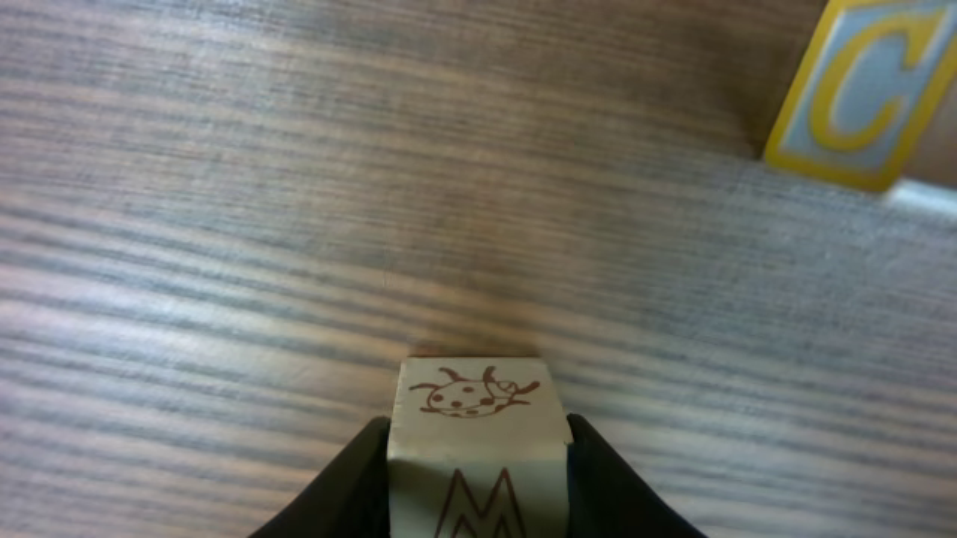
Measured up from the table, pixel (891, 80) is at 2 cm.
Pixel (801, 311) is 0 cm above the table.
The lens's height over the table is 9 cm.
